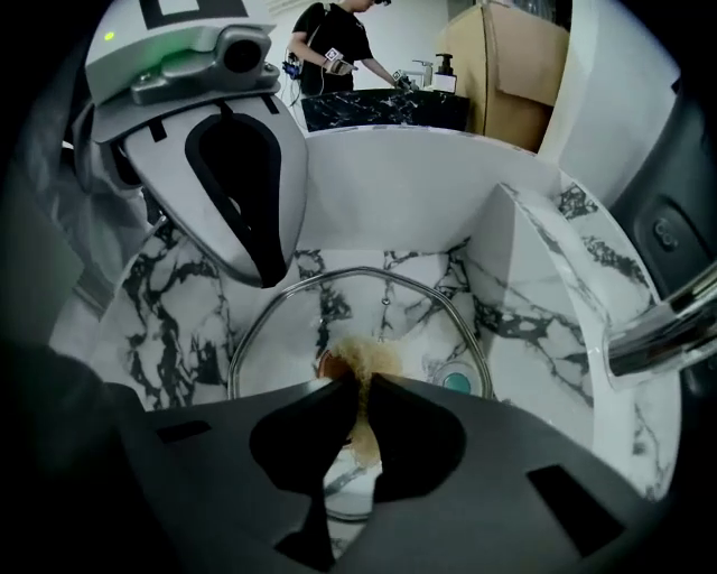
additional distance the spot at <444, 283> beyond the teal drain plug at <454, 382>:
0.071 meters
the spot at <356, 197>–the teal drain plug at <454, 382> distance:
0.259 meters
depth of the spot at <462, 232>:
0.226 meters
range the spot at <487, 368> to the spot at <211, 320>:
0.336 meters
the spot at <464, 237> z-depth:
0.233 meters
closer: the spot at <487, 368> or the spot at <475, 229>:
the spot at <487, 368>
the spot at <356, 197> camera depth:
0.200 meters
